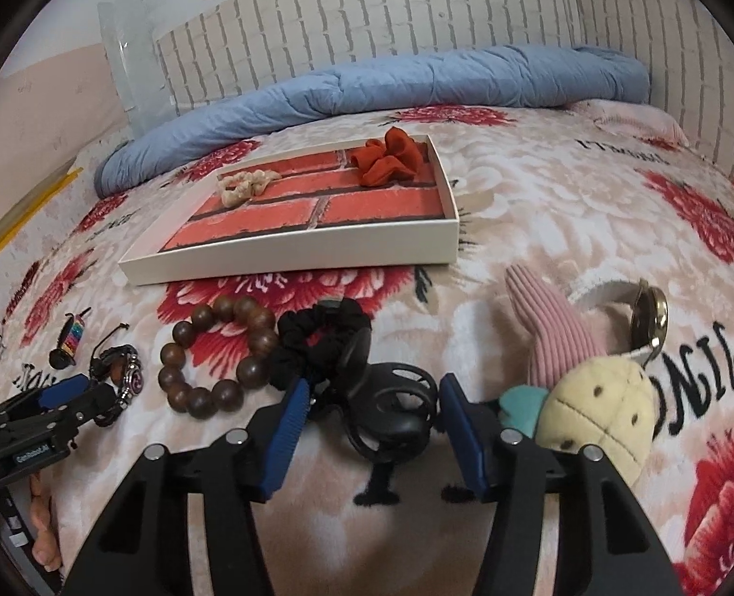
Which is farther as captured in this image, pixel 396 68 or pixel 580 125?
pixel 396 68

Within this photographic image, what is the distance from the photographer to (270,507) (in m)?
0.10

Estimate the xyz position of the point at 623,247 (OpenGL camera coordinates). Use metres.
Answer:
(0.218, 0.044, -0.177)

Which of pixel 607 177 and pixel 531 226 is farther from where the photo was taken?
pixel 607 177

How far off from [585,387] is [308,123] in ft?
2.78

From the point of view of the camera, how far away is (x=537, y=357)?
0.350ft

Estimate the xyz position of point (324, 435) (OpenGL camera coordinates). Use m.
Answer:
(-0.020, -0.065, -0.130)

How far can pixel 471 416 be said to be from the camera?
84 millimetres

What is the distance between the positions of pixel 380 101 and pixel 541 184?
55.9cm

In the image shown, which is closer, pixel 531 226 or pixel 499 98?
pixel 531 226

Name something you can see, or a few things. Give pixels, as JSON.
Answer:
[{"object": "black scrunchie", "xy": [319, 338]}, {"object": "watch", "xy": [650, 319]}]

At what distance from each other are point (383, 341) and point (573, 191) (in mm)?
268

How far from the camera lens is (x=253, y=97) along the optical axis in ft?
2.18

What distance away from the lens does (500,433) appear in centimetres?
7.3

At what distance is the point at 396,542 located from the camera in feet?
0.29

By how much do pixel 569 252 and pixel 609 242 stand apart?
0.166ft

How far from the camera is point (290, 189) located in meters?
0.34

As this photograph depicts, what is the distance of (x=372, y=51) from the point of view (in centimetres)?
84.8
